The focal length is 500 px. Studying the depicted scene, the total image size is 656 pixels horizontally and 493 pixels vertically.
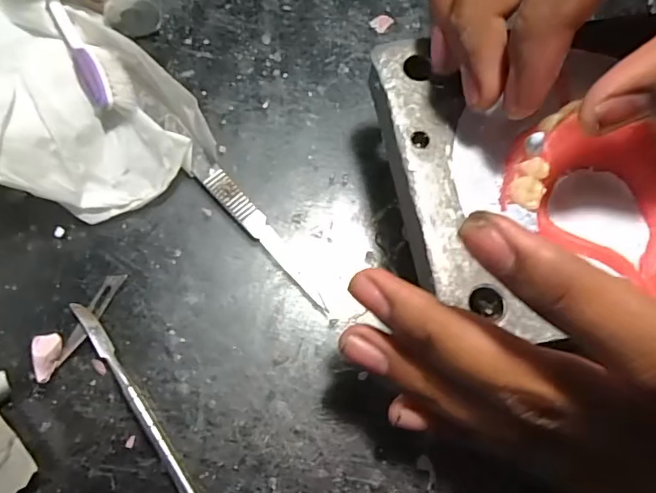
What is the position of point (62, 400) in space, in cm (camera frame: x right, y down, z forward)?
(-9.5, 5.5, 17.0)

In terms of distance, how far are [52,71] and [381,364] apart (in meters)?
0.17

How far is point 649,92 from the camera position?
0.14 meters

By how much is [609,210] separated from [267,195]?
12.5 cm

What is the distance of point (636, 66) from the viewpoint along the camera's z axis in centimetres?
14.4

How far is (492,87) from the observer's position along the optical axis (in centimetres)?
16.0

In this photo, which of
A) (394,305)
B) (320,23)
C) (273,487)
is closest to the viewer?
(394,305)

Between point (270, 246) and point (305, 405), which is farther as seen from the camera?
point (270, 246)

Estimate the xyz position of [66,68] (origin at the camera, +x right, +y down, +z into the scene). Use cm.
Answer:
(-11.0, -7.4, 20.2)

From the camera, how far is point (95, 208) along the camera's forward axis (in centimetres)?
19.1

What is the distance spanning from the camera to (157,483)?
0.16 metres

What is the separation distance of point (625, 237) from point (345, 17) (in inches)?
6.25

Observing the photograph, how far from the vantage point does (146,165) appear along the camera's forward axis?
203 millimetres

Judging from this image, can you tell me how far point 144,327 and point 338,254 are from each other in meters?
0.08

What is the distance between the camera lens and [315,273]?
198mm

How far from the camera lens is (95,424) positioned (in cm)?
16.8

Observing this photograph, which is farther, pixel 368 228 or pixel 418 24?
pixel 418 24

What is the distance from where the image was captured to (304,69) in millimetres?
233

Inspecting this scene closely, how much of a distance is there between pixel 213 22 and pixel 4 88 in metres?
0.11

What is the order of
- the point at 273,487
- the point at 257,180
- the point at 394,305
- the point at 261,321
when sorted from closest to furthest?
1. the point at 394,305
2. the point at 273,487
3. the point at 261,321
4. the point at 257,180

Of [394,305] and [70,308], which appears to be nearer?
[394,305]

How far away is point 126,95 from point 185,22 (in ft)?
0.19

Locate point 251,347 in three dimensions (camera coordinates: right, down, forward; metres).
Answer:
(-0.029, 0.038, 0.184)
